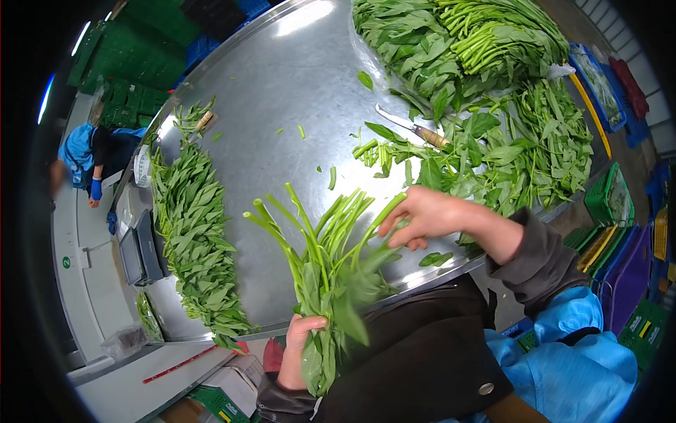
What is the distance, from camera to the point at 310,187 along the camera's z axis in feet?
1.667

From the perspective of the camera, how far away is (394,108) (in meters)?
0.484

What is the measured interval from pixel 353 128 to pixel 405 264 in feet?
1.130

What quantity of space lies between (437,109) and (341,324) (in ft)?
1.427

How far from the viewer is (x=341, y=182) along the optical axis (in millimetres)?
500

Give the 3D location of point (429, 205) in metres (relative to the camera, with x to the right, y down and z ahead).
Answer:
(0.088, -0.010, 0.249)

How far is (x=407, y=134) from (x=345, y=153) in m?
0.153

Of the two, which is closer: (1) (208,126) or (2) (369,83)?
(2) (369,83)

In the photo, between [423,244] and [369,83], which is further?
[369,83]

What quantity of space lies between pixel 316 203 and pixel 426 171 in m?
0.264

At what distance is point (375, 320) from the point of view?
37.1 centimetres

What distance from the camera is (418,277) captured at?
0.463 meters

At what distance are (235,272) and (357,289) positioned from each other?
0.465 metres

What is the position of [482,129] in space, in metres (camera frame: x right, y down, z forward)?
(0.299, -0.201, 0.425)

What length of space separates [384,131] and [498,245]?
1.165 feet

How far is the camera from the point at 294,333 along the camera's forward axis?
0.995 ft

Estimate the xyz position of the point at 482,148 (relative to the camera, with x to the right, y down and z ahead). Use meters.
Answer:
(0.295, -0.152, 0.429)

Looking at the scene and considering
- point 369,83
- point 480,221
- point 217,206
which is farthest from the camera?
point 217,206

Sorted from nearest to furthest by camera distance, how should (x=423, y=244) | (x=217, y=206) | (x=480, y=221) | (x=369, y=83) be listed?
1. (x=480, y=221)
2. (x=423, y=244)
3. (x=369, y=83)
4. (x=217, y=206)

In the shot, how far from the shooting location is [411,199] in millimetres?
270

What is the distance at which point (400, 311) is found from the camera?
0.378 meters

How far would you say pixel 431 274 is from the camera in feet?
1.512

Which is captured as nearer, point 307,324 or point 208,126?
point 307,324
